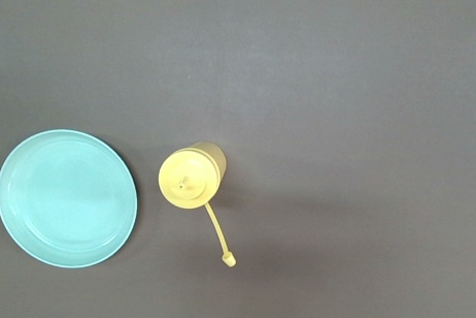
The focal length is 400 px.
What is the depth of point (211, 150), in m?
0.502
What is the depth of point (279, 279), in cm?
60.3
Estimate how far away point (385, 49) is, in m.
0.552
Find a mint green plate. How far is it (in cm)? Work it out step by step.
Pixel: (66, 189)
Opposite edges: (16, 147), (117, 249)
Apparent size = √((117 − 16)² + (249 − 147)²) = 144 px
Actual size ≈ 19.9 cm
Depth = focal length × actual size / apparent size = 400 × 19.9 / 144 = 55.3 cm
